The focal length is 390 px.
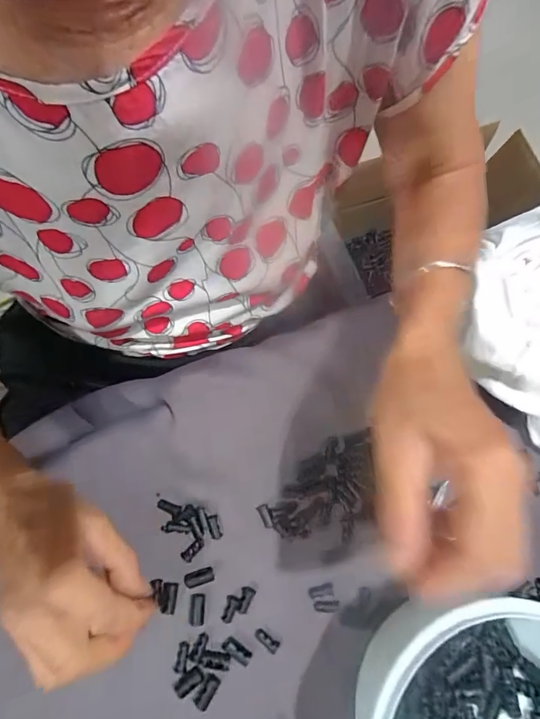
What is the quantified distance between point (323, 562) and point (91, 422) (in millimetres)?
231

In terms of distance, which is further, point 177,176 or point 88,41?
point 177,176

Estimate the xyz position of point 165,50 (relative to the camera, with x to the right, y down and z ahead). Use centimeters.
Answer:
(-4.4, -12.9, 16.3)

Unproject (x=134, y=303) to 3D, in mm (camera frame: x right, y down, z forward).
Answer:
(-102, -42, 293)

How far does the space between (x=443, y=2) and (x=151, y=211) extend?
183 mm

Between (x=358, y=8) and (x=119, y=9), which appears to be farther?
(x=358, y=8)

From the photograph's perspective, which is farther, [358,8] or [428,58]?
[428,58]

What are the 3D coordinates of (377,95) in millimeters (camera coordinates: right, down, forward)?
(65, -159, 235)

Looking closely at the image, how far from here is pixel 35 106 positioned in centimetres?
16.3

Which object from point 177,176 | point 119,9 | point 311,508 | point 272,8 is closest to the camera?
point 119,9

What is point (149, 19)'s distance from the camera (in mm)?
154

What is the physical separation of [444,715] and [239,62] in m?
0.392

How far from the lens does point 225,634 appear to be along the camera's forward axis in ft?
0.886

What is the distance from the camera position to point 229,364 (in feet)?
1.045

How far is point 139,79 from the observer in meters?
0.165

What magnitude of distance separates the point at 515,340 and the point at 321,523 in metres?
0.205

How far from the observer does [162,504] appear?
0.939 ft

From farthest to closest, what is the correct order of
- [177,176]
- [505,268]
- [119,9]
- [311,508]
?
[505,268]
[311,508]
[177,176]
[119,9]

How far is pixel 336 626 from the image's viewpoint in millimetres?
272

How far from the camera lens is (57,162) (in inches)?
7.28

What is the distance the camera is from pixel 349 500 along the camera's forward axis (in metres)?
0.294

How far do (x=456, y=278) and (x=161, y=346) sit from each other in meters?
0.254

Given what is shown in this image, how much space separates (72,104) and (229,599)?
0.989 feet
